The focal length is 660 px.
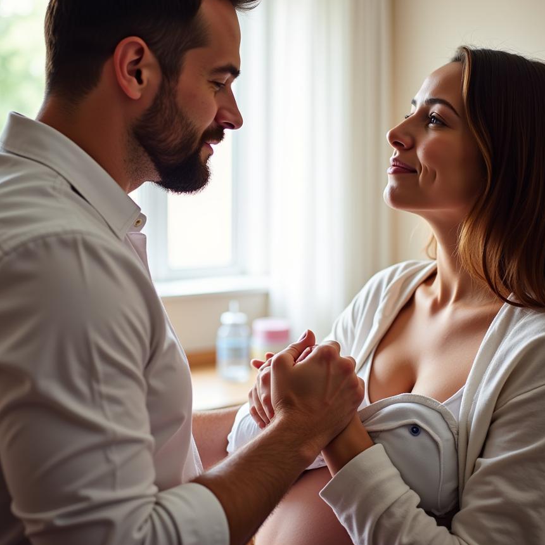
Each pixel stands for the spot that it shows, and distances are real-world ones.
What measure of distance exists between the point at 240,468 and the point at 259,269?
93.4 inches

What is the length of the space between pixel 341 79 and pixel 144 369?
225cm

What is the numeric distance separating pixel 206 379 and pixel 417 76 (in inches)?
63.7

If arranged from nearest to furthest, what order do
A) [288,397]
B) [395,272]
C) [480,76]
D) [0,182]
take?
1. [0,182]
2. [288,397]
3. [480,76]
4. [395,272]

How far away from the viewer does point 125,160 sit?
3.52 ft

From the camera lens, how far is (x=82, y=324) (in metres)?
0.79

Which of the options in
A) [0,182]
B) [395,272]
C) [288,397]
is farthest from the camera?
[395,272]

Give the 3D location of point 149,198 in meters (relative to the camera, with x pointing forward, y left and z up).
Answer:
(2.93, 0.55, 0.33)

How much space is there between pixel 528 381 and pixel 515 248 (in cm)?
31

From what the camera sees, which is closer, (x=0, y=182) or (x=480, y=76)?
(x=0, y=182)

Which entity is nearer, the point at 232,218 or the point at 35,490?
the point at 35,490

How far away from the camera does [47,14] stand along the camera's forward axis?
1118mm

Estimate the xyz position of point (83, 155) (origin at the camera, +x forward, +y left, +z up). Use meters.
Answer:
(0.97, 0.28, 0.17)

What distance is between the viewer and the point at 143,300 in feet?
2.95

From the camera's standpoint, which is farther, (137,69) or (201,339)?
(201,339)

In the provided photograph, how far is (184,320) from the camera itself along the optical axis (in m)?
3.01

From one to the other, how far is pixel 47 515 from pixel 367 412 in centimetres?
75

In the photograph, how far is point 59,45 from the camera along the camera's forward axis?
106 cm

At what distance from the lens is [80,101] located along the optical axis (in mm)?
1031

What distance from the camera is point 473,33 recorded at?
2.58m

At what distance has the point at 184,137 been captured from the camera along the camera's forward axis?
1113mm

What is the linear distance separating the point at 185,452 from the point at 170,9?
2.33ft

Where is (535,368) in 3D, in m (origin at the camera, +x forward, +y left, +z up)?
(1.20, -0.48, -0.17)
